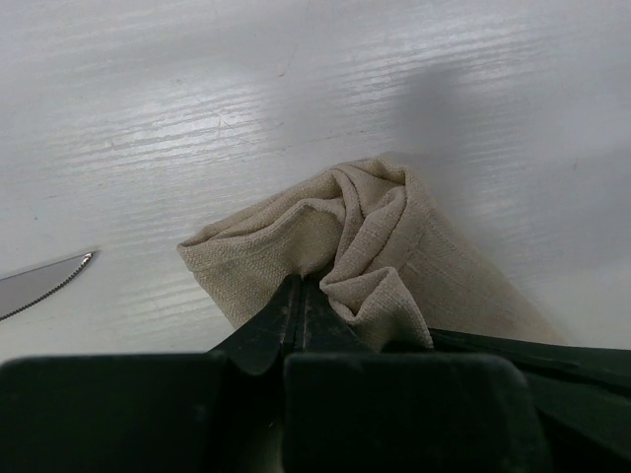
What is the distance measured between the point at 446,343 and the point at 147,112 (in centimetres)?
12.5

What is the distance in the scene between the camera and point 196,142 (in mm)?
141

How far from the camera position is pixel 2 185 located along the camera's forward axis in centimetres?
14.3

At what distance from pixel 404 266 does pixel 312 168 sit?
0.166 ft

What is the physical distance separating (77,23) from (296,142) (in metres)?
0.083

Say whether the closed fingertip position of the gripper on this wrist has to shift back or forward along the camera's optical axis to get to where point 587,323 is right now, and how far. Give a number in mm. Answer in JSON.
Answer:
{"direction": "forward", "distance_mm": 21}

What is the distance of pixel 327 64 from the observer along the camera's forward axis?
5.35 inches

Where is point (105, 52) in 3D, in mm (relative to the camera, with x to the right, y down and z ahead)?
(-73, -65, 131)

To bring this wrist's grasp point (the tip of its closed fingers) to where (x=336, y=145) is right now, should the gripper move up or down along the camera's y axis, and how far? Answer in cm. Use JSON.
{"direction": "up", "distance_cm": 5.2}

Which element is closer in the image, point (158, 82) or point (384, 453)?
point (384, 453)

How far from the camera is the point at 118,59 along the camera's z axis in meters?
0.132

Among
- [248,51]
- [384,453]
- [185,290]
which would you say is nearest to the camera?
[384,453]

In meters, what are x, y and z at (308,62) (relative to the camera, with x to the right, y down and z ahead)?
(-0.004, -0.063, 0.135)

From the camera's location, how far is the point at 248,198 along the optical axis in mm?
148

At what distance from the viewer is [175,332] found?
16.4 centimetres

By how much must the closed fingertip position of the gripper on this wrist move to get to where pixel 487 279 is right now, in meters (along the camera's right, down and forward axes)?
(0.074, -0.001, 0.004)

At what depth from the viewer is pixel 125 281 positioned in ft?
0.511

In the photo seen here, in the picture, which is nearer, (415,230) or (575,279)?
(415,230)

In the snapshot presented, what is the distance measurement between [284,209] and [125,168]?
0.202 feet

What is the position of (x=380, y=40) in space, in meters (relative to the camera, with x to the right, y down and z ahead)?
(0.022, -0.071, 0.134)

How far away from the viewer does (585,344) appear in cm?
17.4

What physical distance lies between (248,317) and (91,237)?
0.228ft

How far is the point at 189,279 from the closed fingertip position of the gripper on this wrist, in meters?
0.047

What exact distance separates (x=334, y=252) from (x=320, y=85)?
0.060m

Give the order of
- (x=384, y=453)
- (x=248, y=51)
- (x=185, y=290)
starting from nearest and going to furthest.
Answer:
(x=384, y=453) → (x=248, y=51) → (x=185, y=290)

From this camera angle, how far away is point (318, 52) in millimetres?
135
